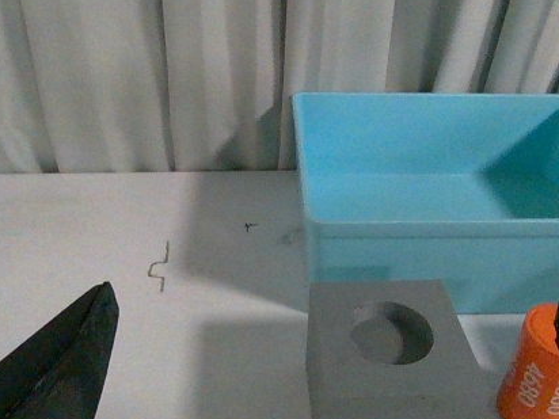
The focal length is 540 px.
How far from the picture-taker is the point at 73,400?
85mm

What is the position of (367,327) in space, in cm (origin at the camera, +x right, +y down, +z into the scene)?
(5.5, 7.4, 34.9)

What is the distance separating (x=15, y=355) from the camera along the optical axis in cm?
7.9

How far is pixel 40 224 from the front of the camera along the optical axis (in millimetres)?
554

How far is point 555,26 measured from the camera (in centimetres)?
54.3

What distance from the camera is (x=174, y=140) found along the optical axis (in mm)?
613

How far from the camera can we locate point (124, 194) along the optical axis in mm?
600

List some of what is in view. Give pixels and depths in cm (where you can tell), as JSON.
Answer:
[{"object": "orange cylinder", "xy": [536, 378], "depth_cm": 33.4}, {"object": "round-recess cube", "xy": [392, 407], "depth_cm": 30.0}, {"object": "blue box", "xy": [494, 237]}]

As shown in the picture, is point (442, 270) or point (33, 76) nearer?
point (442, 270)

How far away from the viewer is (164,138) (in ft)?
2.019

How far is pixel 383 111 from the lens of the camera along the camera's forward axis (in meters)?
0.586

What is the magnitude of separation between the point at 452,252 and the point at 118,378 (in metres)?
0.262

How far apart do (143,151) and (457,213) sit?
14.08 inches

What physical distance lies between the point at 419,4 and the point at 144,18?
0.279 m

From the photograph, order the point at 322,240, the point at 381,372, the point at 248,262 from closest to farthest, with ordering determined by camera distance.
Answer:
1. the point at 381,372
2. the point at 322,240
3. the point at 248,262

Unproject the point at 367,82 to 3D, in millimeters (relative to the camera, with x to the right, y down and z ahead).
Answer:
(94, -137, 576)

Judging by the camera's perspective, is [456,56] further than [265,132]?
No
